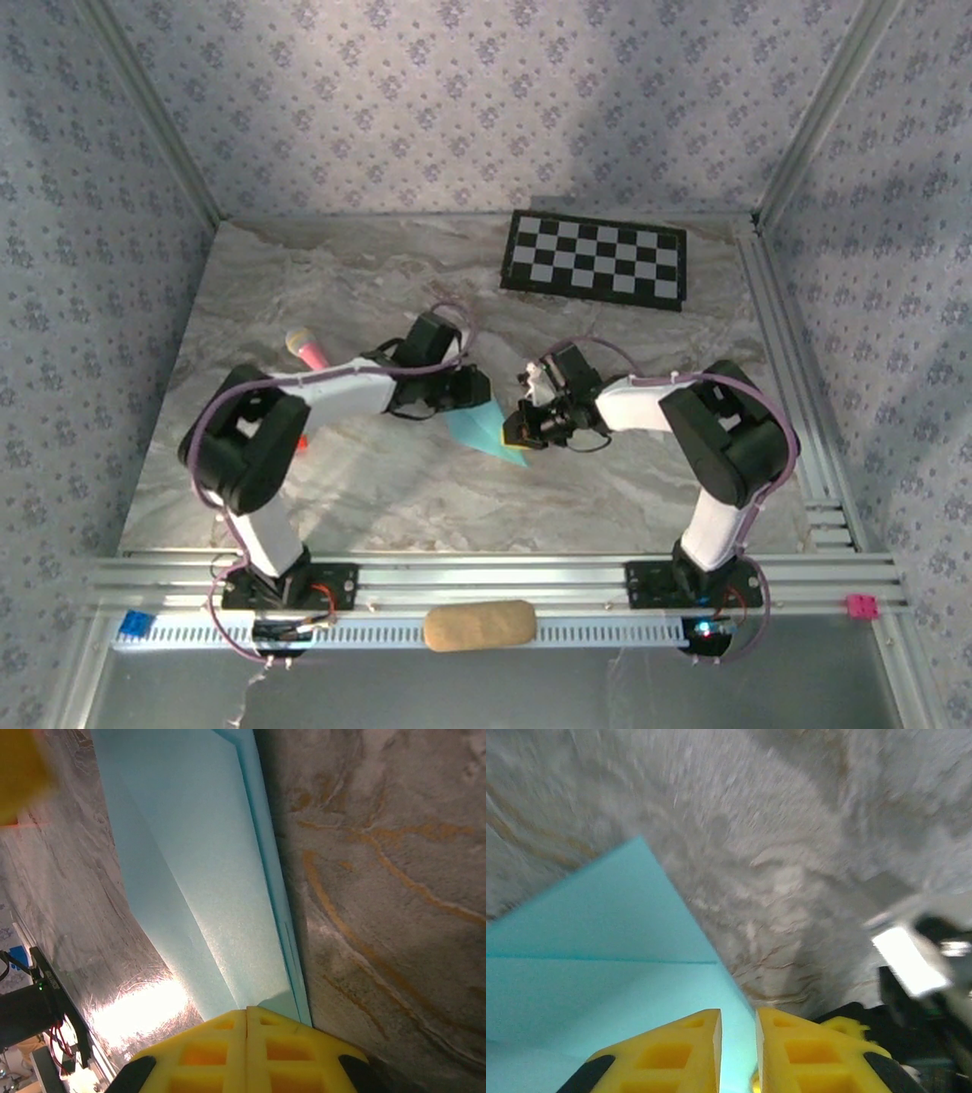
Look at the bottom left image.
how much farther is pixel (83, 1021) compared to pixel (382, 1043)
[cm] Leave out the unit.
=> 25.9
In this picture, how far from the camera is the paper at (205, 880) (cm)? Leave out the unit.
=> 9.1
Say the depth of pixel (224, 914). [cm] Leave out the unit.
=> 8.9
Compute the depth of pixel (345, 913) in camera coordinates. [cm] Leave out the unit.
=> 6.3
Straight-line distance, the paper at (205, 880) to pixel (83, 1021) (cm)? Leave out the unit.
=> 31.3
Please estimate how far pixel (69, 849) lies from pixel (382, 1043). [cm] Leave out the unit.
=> 20.9
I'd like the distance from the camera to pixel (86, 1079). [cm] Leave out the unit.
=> 39.0
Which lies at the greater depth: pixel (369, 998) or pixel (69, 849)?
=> pixel (69, 849)
